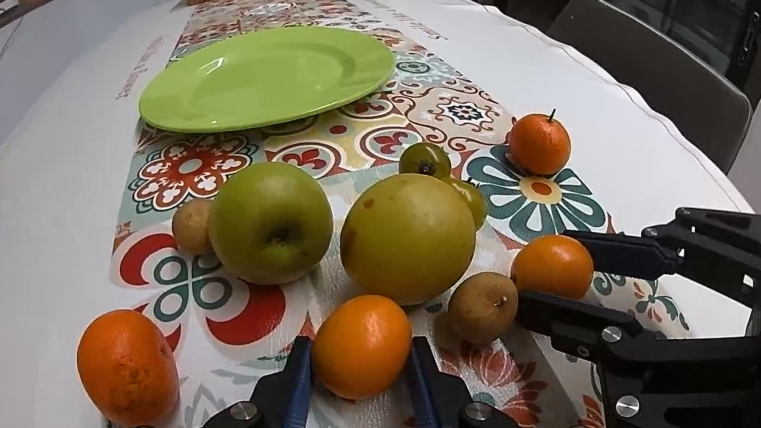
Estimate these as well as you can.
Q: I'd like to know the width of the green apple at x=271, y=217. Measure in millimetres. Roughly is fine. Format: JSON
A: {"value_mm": 47}
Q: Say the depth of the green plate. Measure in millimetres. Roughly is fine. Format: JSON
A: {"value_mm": 266}
